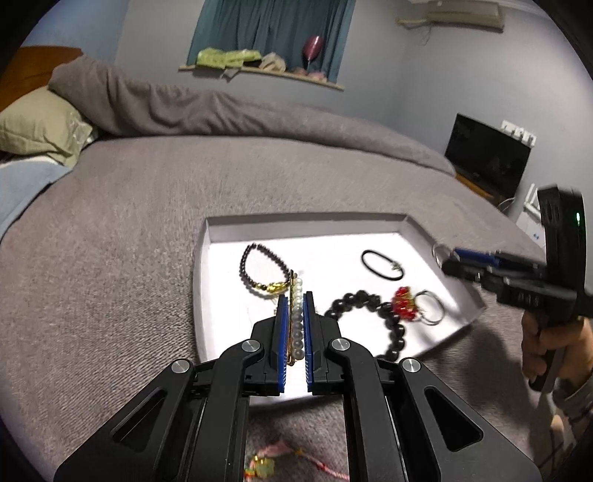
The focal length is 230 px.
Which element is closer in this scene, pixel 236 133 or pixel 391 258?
pixel 391 258

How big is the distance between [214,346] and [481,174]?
1933 mm

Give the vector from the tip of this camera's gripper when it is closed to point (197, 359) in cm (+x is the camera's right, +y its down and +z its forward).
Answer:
(-7.5, 5.2, 1.6)

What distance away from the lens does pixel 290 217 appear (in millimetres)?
266

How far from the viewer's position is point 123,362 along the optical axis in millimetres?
120

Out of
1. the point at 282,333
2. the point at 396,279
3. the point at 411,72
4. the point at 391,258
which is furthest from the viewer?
the point at 411,72

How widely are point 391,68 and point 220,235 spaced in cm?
283.6

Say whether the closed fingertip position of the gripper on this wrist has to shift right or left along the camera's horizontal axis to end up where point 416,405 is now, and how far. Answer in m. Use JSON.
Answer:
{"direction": "right", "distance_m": 0.035}

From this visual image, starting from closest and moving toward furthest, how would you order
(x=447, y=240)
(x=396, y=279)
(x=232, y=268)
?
(x=232, y=268) < (x=396, y=279) < (x=447, y=240)

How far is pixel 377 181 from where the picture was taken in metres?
0.56

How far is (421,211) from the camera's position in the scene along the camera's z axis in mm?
452

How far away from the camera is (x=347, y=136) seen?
0.77 meters

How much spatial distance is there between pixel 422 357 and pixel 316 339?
15.7cm

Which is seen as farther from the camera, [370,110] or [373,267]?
[370,110]

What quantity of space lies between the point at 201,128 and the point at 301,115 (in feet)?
1.17

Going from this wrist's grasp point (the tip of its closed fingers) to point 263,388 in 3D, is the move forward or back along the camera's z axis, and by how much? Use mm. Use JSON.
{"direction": "back", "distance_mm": 65}

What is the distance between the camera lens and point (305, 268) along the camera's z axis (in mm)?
247

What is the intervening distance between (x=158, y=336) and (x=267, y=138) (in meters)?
0.69

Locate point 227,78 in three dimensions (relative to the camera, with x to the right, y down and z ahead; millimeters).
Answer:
(-617, -1495, 1583)

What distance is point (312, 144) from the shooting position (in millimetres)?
736

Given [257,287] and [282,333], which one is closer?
[282,333]

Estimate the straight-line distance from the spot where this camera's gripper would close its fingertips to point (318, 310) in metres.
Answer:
0.08

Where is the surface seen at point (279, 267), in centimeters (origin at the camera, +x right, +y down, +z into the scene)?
(-1.8, 2.4, 24.1)

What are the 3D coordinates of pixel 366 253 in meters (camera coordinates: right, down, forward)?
(0.091, 0.012, 0.287)

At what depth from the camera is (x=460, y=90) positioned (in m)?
1.28

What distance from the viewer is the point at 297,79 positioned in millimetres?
1801

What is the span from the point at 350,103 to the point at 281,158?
2124 mm
